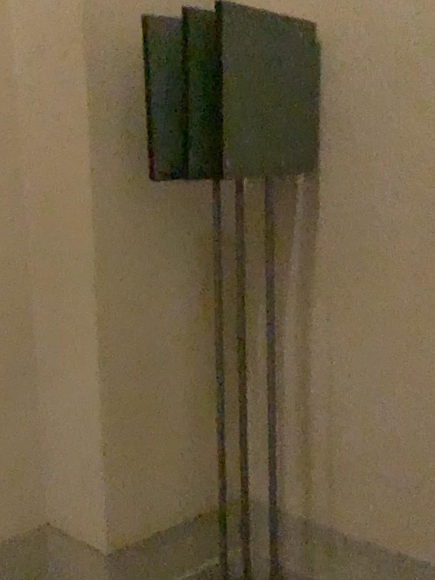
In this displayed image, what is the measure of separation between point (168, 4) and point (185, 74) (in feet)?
1.08

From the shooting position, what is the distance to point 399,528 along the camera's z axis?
2.50 meters

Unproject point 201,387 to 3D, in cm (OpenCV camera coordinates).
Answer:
(-5, 31, 275)

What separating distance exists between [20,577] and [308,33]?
5.89 ft

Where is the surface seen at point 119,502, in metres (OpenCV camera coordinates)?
(-0.29, 0.63, 2.55)

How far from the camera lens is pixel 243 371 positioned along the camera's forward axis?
110 inches

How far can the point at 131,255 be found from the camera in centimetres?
249

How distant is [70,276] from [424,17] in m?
1.16

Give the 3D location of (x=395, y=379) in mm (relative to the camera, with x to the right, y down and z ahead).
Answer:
(493, 250, 2449)

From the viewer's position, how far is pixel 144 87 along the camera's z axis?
7.67ft

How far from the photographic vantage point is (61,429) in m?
2.58

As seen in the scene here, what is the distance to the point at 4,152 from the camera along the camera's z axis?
2444 millimetres

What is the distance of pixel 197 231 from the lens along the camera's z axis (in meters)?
2.64

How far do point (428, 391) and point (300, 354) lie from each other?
44cm

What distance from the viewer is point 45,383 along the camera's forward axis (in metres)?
2.56

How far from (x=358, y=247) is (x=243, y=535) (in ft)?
3.57

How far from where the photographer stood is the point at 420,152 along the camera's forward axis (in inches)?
90.4
